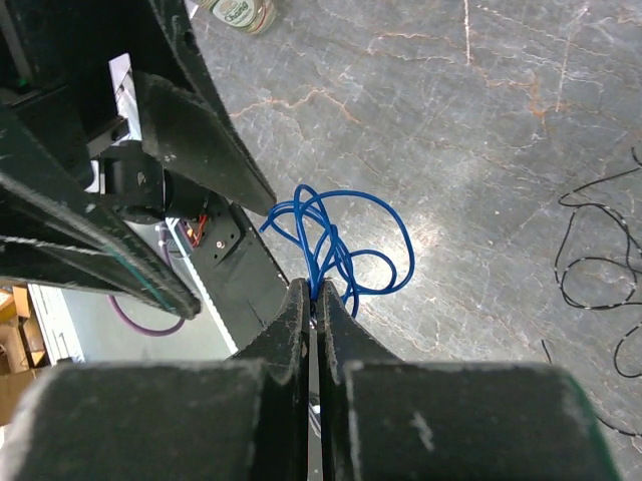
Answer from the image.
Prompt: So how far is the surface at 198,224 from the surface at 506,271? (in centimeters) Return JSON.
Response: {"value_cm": 38.9}

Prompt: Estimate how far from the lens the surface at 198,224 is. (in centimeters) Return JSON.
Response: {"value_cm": 54.0}

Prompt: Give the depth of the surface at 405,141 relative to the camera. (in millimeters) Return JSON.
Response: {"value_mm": 387}

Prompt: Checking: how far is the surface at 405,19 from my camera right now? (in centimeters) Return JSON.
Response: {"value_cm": 39.2}

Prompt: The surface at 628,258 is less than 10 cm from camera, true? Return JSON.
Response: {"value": false}

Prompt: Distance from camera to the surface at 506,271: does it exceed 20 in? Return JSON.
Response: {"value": false}

